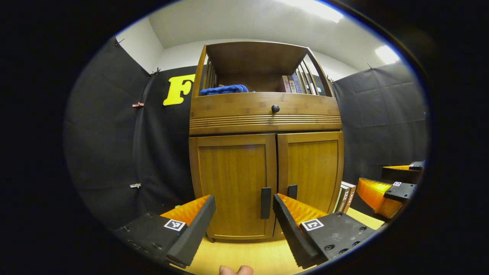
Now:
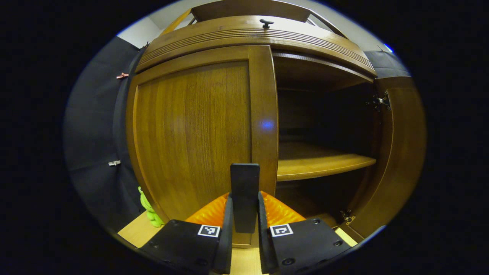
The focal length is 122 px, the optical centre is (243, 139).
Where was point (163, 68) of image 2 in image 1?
[218, 140]
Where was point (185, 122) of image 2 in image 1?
[237, 172]
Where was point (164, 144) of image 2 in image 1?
[224, 182]
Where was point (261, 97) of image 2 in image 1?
[271, 162]
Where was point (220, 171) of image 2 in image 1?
[253, 192]
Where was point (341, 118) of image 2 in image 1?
hidden
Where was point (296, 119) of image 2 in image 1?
hidden
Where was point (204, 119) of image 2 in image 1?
[247, 171]
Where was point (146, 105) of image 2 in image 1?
[209, 161]
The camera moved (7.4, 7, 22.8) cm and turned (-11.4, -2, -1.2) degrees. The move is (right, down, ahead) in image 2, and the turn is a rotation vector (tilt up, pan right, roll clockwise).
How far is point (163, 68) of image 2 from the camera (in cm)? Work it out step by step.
Same point in image 1: (218, 140)
Lens distortion: too large to triangulate
Estimated depth ≈ 14.3 cm
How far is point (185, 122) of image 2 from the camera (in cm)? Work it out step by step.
Same point in image 1: (237, 172)
Lens distortion: too large to triangulate
Estimated depth ≈ 16.1 cm
